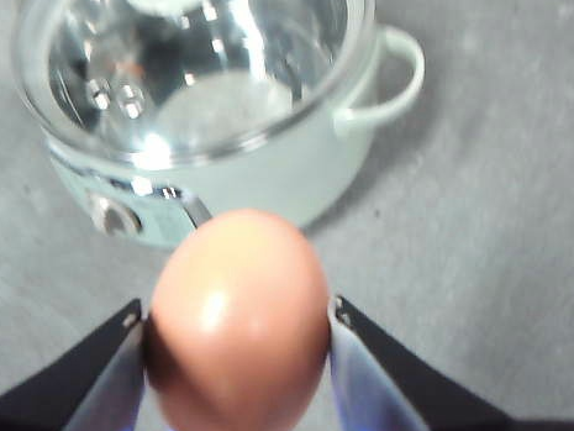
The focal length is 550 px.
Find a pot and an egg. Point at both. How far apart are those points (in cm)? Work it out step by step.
Pot: at (253, 177), depth: about 32.7 cm
Egg: at (236, 329), depth: about 10.9 cm
Difference in the image plane: about 4.2 cm
Depth difference = 32.7 - 10.9 = 21.8 cm
Straight-line distance = sqrt(difference in the image plane^2 + depth difference^2) = sqrt(4.2^2 + 21.8^2) = 22.2 cm
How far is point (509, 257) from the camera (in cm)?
39.2
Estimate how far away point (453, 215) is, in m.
0.414
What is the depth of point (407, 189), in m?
0.431
